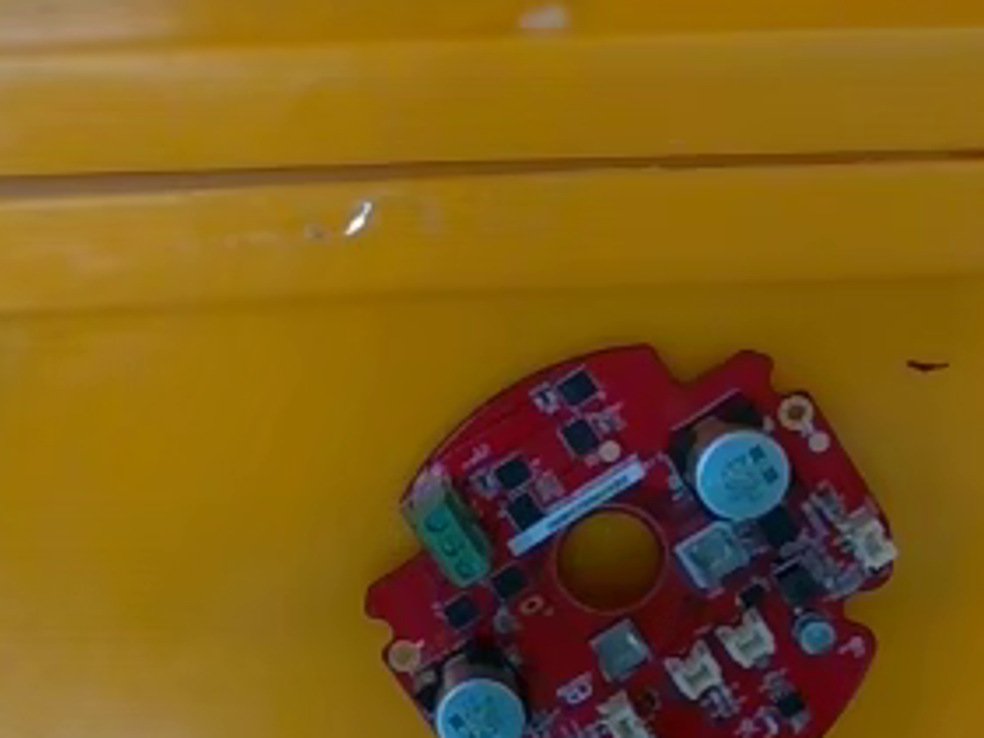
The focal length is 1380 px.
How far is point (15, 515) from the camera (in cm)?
25.6
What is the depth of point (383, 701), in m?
0.27
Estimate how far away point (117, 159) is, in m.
0.17
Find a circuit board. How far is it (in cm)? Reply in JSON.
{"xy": [744, 634], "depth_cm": 25.5}
